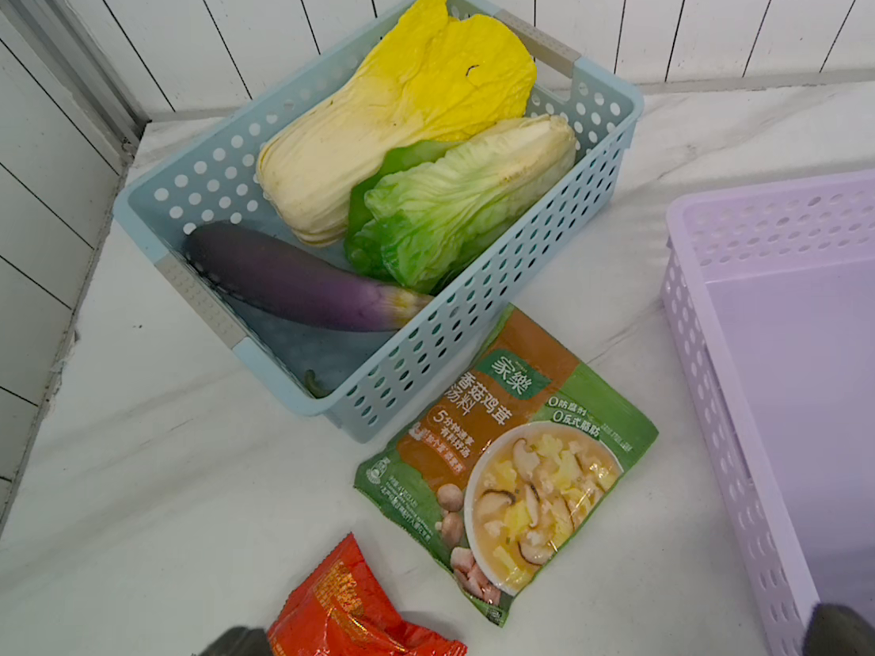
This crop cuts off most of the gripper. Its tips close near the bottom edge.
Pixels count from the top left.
Straight-line range from the fingertips to the green snack packet at (x=500, y=470): 0.229 meters.
